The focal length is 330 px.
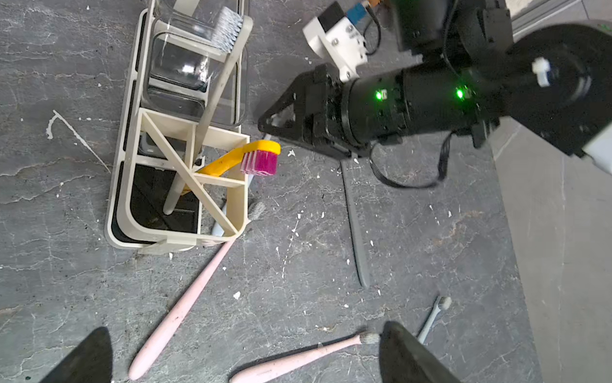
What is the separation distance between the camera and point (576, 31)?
0.21 m

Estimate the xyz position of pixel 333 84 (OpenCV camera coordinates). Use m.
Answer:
(0.023, -0.094, 0.306)

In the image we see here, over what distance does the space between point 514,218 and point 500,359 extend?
277 mm

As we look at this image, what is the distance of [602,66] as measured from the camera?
0.686 feet

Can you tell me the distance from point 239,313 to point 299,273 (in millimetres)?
82

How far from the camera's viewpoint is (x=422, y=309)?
19.24 inches

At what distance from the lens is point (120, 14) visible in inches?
11.84

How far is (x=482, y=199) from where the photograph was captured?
65.6cm

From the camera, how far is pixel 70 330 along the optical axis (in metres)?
0.23

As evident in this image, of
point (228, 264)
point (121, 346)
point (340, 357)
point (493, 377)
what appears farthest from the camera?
point (493, 377)

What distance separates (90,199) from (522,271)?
758mm

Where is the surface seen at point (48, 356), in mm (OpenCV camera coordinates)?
(-190, 114, 221)

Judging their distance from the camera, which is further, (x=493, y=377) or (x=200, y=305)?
(x=493, y=377)

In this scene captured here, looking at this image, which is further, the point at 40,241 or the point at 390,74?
the point at 390,74

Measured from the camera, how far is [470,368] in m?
0.52

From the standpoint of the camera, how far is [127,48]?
299mm

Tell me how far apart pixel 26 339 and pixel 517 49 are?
384 mm

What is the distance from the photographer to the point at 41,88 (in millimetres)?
244

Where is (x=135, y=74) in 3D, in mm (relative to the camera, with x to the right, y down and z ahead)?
(-163, -104, 279)

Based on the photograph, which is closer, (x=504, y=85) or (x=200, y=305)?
(x=504, y=85)

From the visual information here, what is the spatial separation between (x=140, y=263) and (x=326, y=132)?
19.9 cm

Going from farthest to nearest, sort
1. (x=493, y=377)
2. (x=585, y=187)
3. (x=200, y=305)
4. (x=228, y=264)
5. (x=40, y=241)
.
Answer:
(x=585, y=187)
(x=493, y=377)
(x=228, y=264)
(x=200, y=305)
(x=40, y=241)

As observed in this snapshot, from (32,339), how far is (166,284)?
10.2cm
